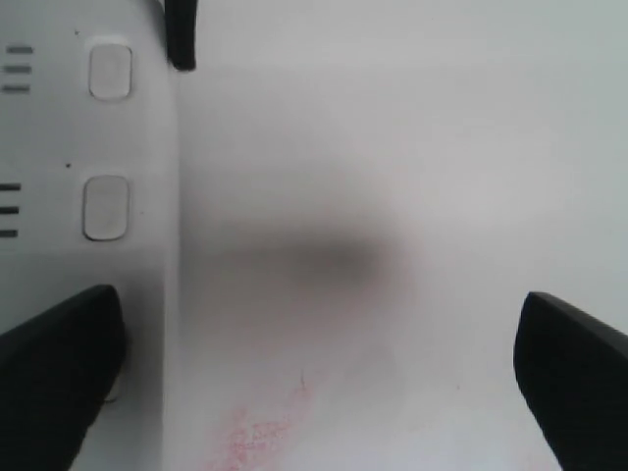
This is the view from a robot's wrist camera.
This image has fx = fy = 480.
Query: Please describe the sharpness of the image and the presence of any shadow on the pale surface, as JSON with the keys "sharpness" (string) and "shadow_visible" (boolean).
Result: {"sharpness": "somewhat blurry", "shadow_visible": true}
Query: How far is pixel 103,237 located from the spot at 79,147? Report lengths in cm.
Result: Approx. 2.5 cm.
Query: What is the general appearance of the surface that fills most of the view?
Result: A plain, pale whitish surface
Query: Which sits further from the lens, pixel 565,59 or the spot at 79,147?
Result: Pixel 565,59.
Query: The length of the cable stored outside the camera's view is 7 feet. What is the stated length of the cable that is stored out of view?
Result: 7 feet
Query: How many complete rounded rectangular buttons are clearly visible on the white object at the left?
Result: Two
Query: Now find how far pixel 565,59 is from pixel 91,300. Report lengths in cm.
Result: Approx. 17.4 cm.
